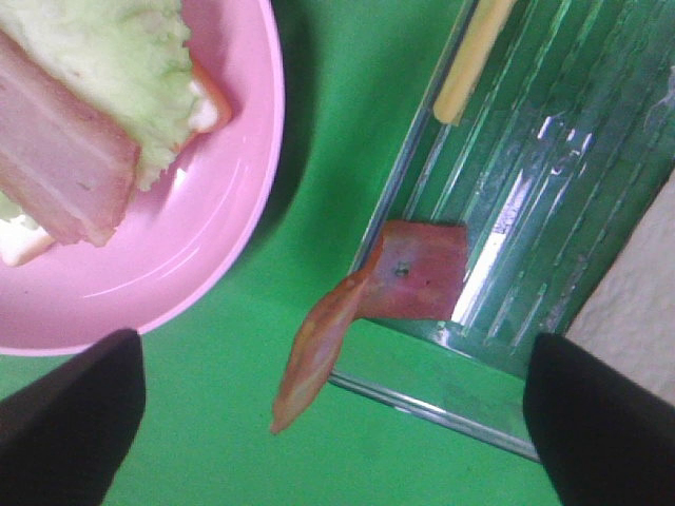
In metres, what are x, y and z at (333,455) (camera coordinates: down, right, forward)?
(0.102, -0.002, 0.244)

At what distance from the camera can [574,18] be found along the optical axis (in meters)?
0.195

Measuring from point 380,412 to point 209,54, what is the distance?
16.5cm

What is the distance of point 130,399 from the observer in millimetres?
111

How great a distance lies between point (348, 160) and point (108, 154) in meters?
0.088

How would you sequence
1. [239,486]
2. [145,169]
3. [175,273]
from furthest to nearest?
[239,486], [175,273], [145,169]

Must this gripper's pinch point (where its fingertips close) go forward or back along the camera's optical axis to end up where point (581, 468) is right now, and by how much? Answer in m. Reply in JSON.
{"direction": "back", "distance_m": 0.021}

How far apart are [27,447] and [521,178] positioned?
18.4 centimetres

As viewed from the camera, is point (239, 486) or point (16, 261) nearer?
point (16, 261)

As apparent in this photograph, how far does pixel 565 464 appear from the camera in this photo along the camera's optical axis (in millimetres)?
104

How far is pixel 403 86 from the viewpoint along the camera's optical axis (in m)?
0.204

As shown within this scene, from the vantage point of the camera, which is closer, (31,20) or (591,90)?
(31,20)

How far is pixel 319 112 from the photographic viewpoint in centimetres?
20.6

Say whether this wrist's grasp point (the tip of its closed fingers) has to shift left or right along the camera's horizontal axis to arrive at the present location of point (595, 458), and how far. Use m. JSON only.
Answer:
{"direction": "right", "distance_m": 0.046}

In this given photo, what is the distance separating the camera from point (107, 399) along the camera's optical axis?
0.101m

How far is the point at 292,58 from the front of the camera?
20.3 cm

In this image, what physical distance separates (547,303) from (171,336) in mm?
160

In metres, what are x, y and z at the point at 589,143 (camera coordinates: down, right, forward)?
(-0.035, 0.097, 0.205)

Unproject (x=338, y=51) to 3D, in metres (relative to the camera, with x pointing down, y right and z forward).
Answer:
(-0.070, 0.000, 0.201)

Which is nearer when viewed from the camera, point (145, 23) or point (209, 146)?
point (145, 23)

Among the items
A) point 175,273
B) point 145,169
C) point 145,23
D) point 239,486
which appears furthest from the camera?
point 239,486

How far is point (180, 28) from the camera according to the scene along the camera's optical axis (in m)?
0.173

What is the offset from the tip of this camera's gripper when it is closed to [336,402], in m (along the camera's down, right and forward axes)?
(0.043, -0.001, 0.115)

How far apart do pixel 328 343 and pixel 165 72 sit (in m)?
0.106

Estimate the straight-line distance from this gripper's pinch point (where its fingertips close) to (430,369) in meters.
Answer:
0.100

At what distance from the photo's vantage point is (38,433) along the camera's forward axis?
0.079 meters

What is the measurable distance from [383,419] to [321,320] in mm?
124
